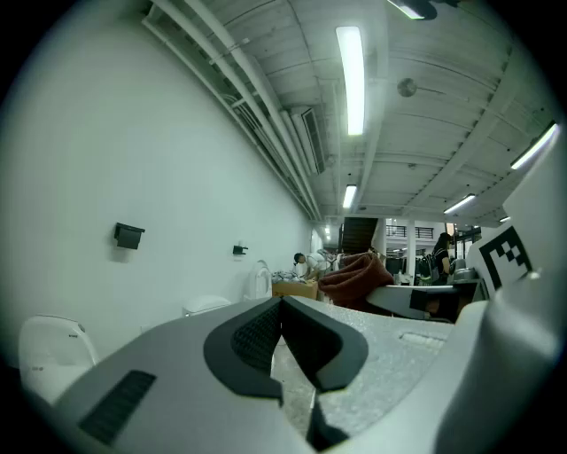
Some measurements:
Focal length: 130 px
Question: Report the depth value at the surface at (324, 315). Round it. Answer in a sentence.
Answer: The surface at (324, 315) lies at roughly 7 centimetres from the camera.

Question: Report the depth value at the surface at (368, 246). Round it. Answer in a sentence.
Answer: The surface at (368, 246) lies at roughly 458 centimetres from the camera.

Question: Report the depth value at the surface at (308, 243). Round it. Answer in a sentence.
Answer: The surface at (308, 243) lies at roughly 491 centimetres from the camera.

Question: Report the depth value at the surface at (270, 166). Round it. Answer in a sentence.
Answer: The surface at (270, 166) lies at roughly 219 centimetres from the camera.

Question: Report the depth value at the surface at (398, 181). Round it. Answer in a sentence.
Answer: The surface at (398, 181) lies at roughly 227 centimetres from the camera.

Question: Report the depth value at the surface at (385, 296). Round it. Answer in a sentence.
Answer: The surface at (385, 296) lies at roughly 12 centimetres from the camera.

